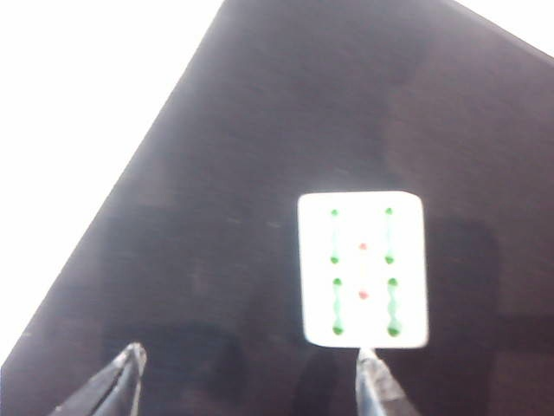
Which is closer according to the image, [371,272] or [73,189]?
[371,272]

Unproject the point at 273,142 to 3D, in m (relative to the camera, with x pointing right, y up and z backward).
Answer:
(-0.004, 0.024, -0.143)

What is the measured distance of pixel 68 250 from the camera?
6.01 inches

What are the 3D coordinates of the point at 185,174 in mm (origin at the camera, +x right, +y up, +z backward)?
(-37, 13, -146)

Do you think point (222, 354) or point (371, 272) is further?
point (222, 354)

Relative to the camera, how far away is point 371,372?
0.089m

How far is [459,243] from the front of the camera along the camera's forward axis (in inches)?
5.31

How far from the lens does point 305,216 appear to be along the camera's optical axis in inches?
4.79

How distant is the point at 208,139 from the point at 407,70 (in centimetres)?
7.5

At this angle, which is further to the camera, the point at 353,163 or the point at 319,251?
the point at 353,163

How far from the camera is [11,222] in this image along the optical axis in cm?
15.6

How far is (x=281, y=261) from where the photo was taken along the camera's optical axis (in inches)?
5.55

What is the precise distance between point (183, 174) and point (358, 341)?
8.4cm

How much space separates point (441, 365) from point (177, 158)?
118mm

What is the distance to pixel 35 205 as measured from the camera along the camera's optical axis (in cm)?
15.6

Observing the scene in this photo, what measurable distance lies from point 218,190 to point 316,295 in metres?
0.054

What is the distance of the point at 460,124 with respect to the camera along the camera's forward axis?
0.446 feet

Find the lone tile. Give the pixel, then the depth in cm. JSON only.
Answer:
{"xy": [363, 269], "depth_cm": 11.6}
